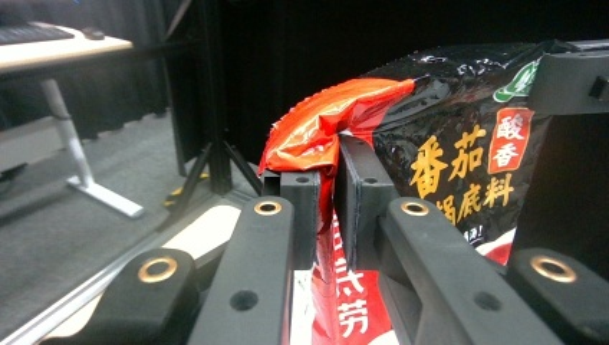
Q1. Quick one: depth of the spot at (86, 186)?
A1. 1.51m.

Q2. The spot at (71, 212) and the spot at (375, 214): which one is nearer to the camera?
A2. The closer one is the spot at (375, 214).

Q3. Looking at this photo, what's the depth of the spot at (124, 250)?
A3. The camera is 1.24m from the spot at (124, 250).

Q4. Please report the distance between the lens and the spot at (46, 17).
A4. It's 1.54m away.

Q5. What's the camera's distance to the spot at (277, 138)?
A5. Maybe 0.10m.

